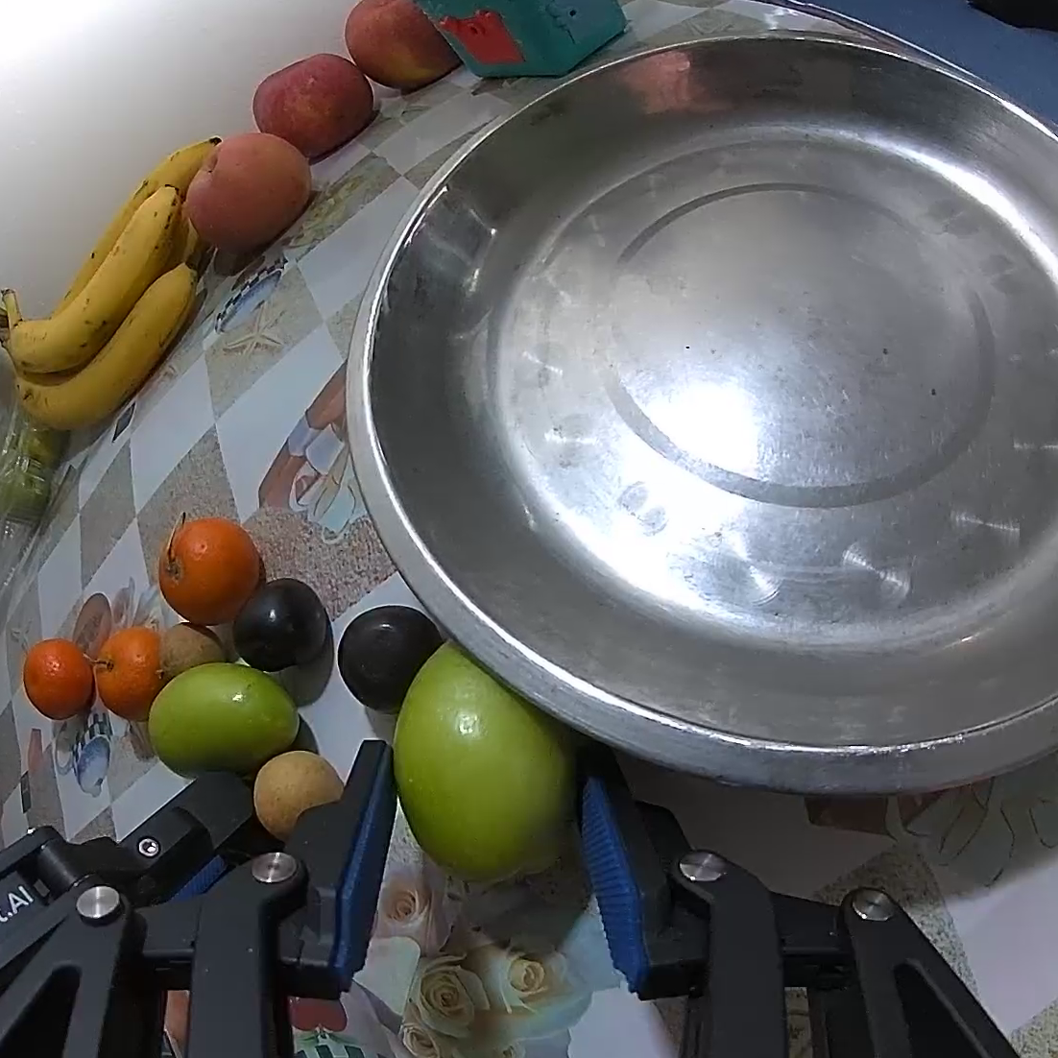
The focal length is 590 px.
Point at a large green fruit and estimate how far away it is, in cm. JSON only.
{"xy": [484, 767], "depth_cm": 10.4}
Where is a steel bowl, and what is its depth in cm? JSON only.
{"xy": [788, 412], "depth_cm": 12.3}
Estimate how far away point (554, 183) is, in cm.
16.3
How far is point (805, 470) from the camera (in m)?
0.12
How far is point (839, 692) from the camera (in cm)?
9.8
